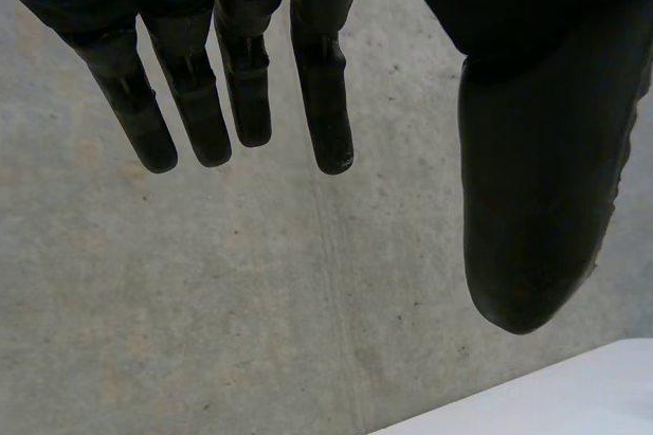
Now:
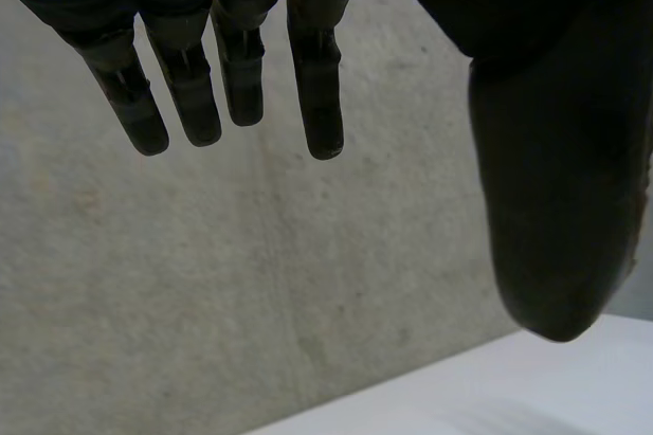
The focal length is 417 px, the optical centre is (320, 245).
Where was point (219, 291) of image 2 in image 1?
[272, 287]
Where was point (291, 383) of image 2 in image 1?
[346, 401]
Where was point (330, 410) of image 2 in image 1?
[392, 433]
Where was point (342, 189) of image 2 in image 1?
[399, 189]
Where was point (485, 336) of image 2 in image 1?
[543, 359]
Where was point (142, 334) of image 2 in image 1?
[184, 331]
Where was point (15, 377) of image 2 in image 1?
[30, 373]
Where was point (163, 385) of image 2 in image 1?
[204, 395]
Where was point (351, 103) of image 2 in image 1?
[407, 105]
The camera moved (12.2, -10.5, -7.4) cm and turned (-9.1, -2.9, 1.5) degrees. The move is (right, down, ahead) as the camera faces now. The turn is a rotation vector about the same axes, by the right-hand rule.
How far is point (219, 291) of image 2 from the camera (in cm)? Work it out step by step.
Same point in image 1: (272, 287)
Lens distortion: small
Corrected for the turn = (272, 287) rotated by (9.1, 2.9, -1.5) degrees = (294, 222)
Disparity in x = 294 - 219 = 75 px
Pixels from centre = 294 - 320 = -26 px
Depth = (focal length * move right - pixels from centre * move ahead) / disparity = (417 * 12.2 - (-26) * (-7.4)) / 75 = (5087.4 - 192.4) / 75 = 4895 / 75 = 65.3 cm
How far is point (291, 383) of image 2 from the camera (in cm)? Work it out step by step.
Same point in image 1: (346, 401)
Lens distortion: small
Corrected for the turn = (346, 401) rotated by (9.1, 2.9, -1.5) degrees = (369, 329)
Disparity in x = 369 - 291 = 78 px
Pixels from centre = 369 - 320 = 49 px
Depth = (focal length * move right - pixels from centre * move ahead) / disparity = (417 * 12.2 - 49 * (-7.4)) / 78 = (5087.4 - (-362.6)) / 78 = 5450 / 78 = 69.9 cm
